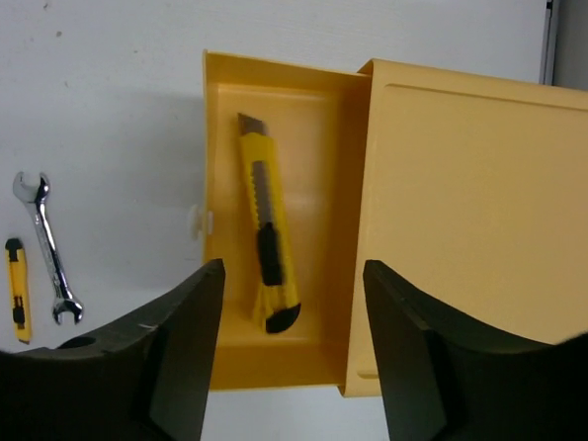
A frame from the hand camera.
* **end effector to the silver wrench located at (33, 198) axial:** 17.8 centimeters.
* **fingertip plane to the yellow container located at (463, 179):** 7.8 centimeters.
* **the yellow container left/right of gripper:** Right.
